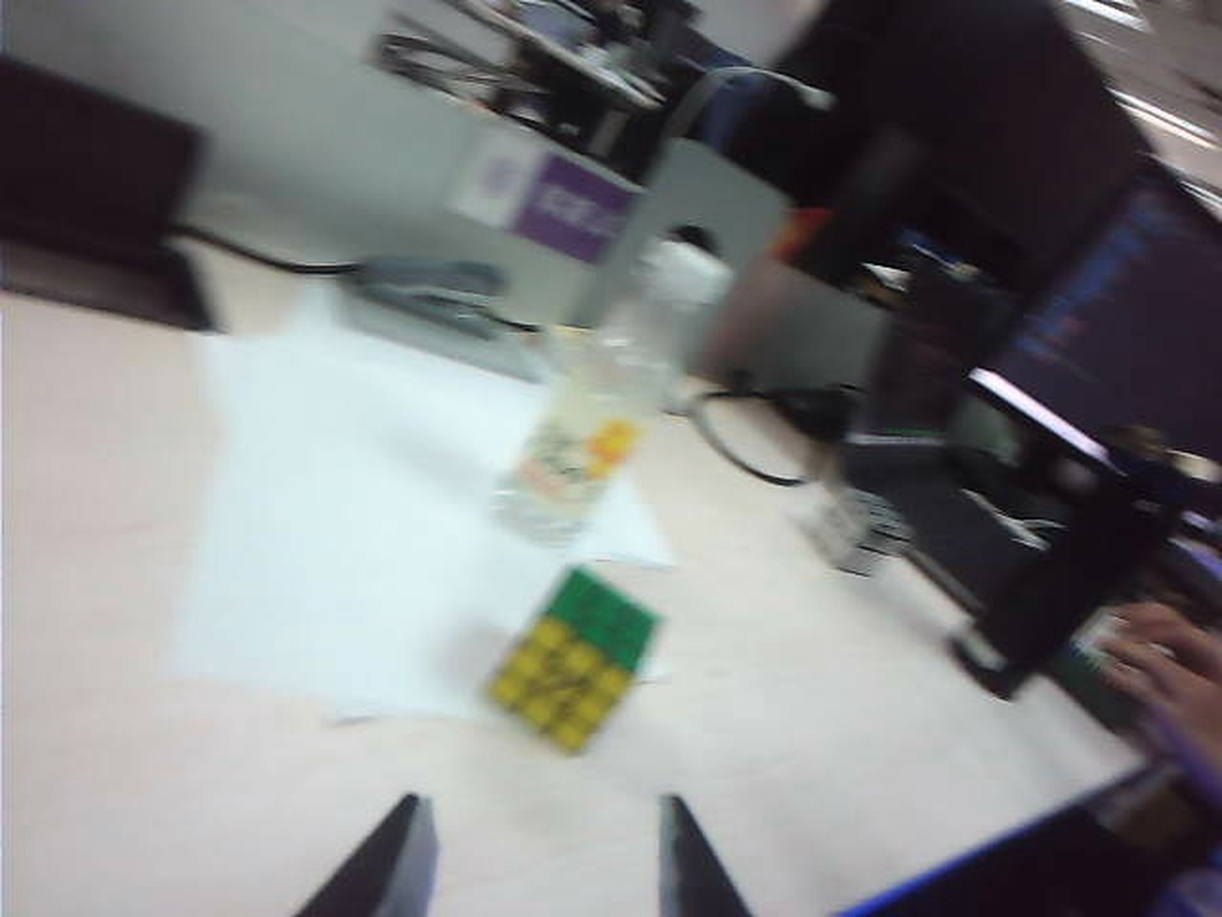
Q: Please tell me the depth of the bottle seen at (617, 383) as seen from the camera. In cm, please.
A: approximately 51.2 cm
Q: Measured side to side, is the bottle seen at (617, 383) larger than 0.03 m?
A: yes
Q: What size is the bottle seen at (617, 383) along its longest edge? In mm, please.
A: approximately 205 mm
